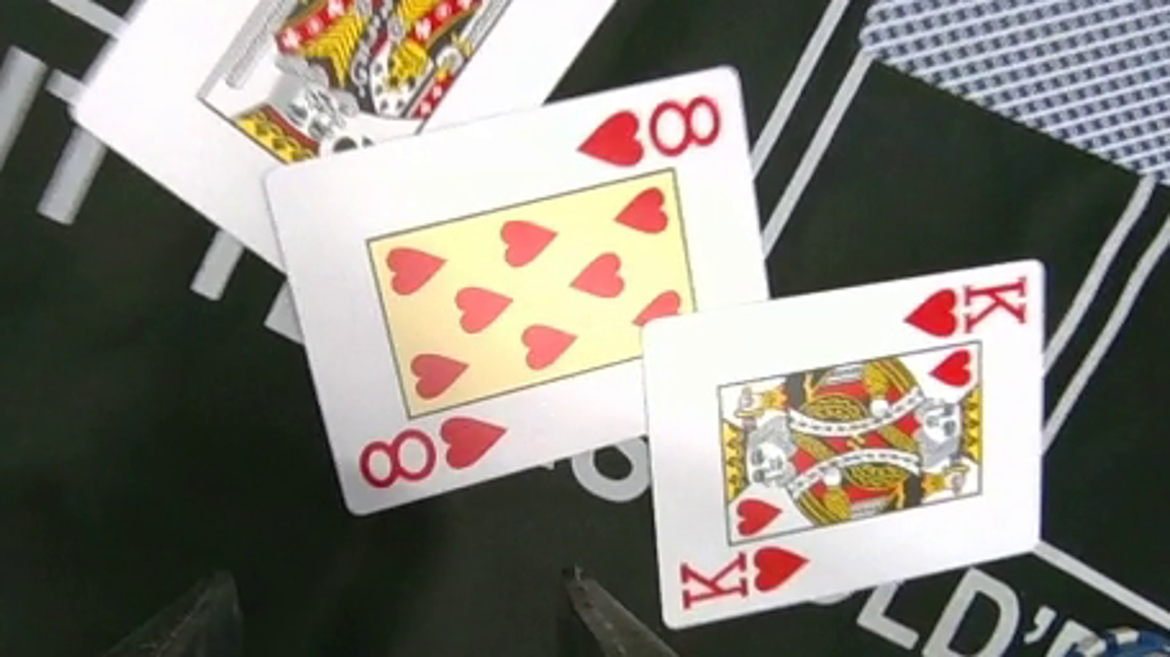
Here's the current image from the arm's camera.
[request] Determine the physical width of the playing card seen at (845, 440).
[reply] 61 mm
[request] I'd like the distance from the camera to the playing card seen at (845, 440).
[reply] 202 mm
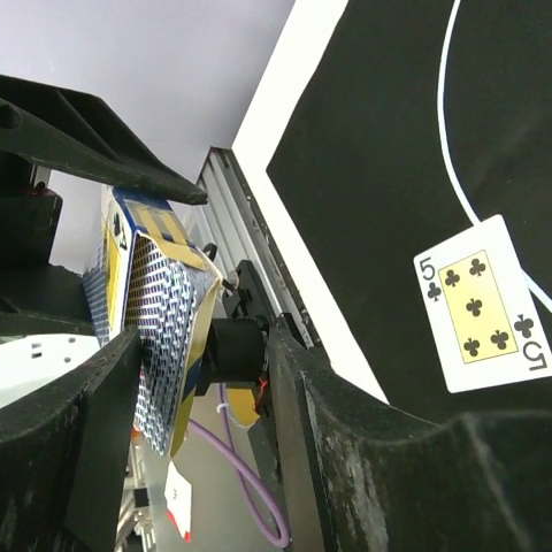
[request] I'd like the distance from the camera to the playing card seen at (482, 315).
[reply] 249 mm
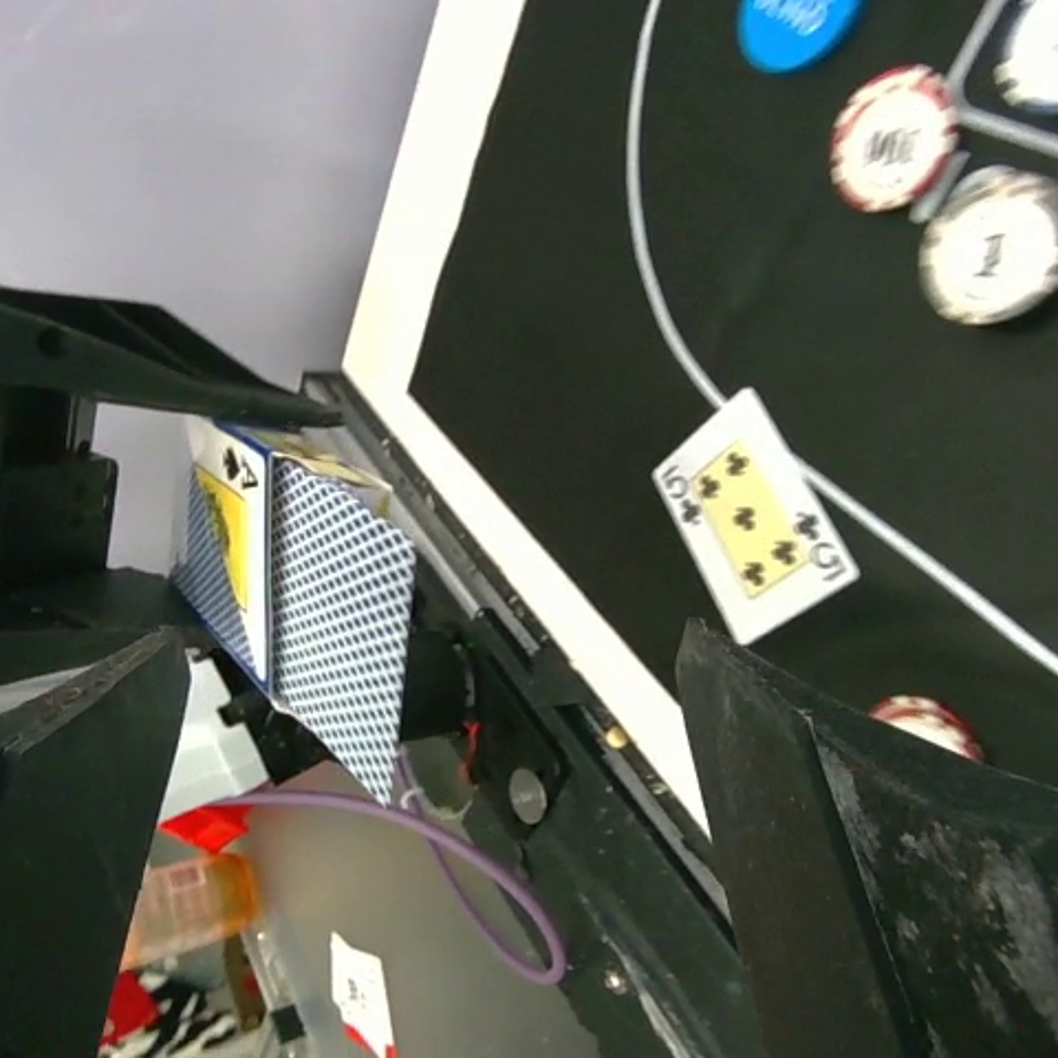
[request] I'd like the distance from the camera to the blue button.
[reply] 317 mm
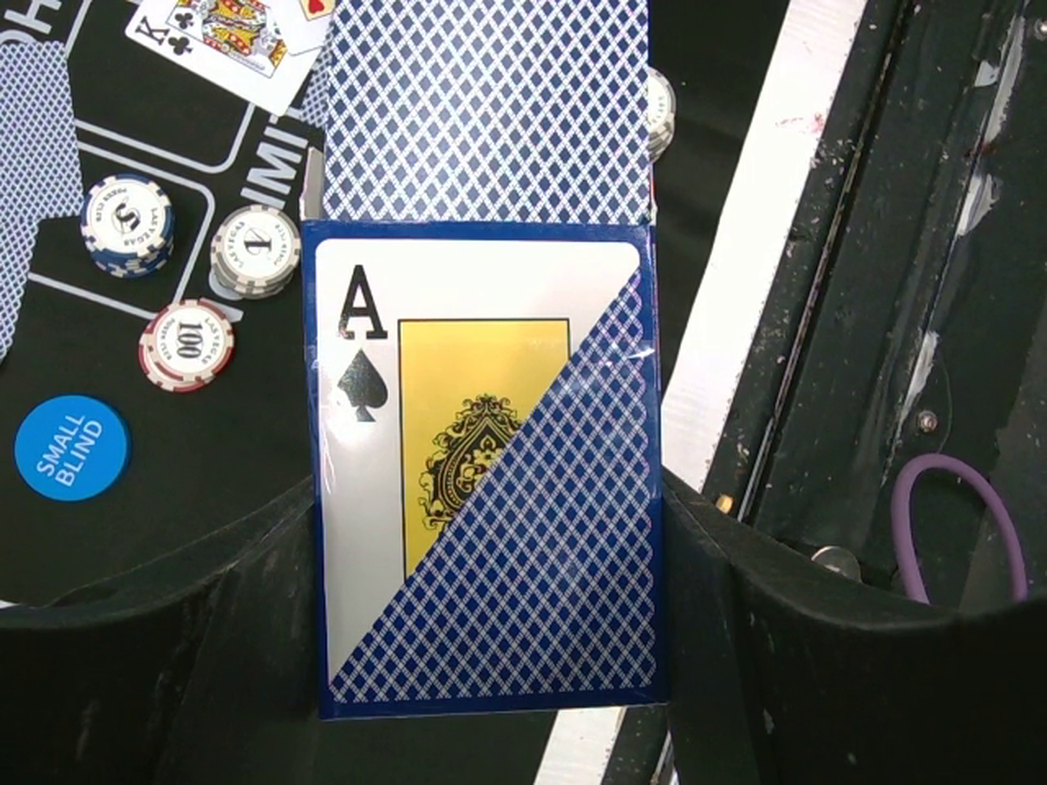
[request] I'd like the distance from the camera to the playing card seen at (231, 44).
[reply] 322 mm
